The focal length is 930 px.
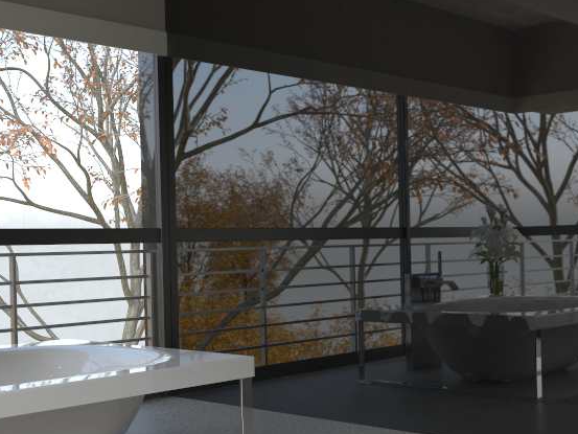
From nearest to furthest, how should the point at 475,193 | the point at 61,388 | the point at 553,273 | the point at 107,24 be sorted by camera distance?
the point at 61,388
the point at 553,273
the point at 475,193
the point at 107,24

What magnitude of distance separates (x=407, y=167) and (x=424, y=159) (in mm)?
111

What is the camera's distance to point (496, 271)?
4.34 m

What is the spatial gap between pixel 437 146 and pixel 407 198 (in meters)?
0.30

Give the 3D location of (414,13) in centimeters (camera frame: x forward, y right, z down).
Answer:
(467, 62, -101)

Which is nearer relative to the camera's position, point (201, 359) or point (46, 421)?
point (46, 421)

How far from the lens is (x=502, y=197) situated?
433 centimetres

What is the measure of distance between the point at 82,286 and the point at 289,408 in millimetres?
2712

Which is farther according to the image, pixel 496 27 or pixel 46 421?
pixel 496 27

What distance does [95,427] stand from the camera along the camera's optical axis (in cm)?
346

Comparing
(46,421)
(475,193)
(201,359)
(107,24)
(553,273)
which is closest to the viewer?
(46,421)

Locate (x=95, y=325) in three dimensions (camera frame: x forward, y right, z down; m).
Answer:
(7.32, -1.55, 0.87)

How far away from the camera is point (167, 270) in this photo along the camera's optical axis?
589cm

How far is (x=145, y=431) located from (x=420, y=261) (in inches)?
65.5

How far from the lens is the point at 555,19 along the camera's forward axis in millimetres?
4169

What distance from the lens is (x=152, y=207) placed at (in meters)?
10.2

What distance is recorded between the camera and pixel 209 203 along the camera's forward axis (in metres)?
5.66

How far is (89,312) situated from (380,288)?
3270 mm

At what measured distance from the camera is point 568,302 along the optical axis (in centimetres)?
411

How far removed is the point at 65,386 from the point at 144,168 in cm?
726

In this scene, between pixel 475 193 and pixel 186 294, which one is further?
pixel 186 294

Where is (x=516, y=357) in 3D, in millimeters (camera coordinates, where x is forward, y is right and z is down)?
(4270, 1037, 641)

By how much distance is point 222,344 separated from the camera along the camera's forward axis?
5580mm
